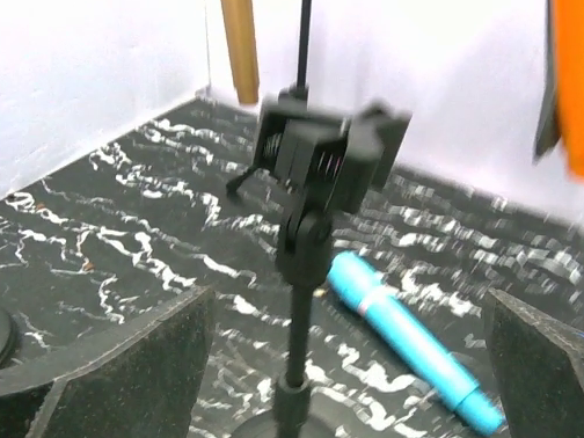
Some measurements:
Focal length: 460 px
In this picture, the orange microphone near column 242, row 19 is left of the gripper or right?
left

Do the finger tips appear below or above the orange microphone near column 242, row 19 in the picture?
below

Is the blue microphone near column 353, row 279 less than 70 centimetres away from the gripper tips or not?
yes

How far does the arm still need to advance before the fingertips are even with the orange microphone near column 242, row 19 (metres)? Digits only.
0.420

